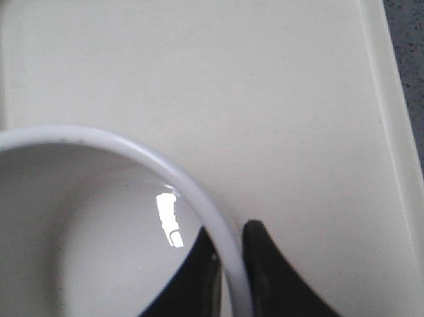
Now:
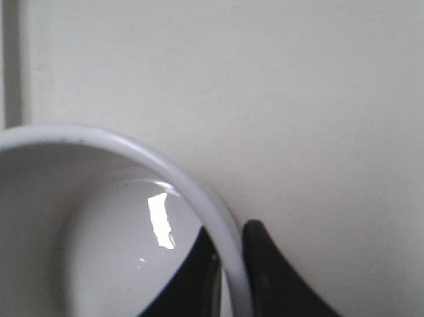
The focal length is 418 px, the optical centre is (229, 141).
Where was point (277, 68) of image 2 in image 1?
[229, 81]
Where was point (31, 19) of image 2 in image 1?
[6, 41]
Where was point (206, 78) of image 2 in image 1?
[166, 91]
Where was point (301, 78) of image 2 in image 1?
[251, 90]
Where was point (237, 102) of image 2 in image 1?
[195, 112]
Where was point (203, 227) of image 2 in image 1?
on the gripper
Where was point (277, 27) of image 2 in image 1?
[229, 45]
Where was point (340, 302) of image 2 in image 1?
hidden
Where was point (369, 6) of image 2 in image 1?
[309, 26]
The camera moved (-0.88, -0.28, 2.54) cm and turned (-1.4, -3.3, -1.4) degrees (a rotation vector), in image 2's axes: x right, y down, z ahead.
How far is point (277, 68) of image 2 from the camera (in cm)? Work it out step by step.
In image 1: (229, 81)
Lens distortion: small
Without the rotation = (229, 81) rotated by (1.4, 3.3, 1.4) degrees = (255, 71)
Disparity in x = 255 - 277 = -22 px
Pixels from centre = 255 - 229 = 26 px
Depth = (focal length × move right - pixels from centre × move ahead) / disparity = (418 × (-0.88) - 26 × 2.54) / (-22) = (-367.84 - 66.04) / (-22) = -433.88 / (-22) = 19.7 cm
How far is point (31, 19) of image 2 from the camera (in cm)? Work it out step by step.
In image 1: (6, 41)
Lens distortion: small
Without the rotation = (6, 41) rotated by (1.4, 3.3, 1.4) degrees = (37, 28)
Disparity in y = 28 - 19 = 9 px, too small to triangulate
Estimated depth ≈ 19.4 cm
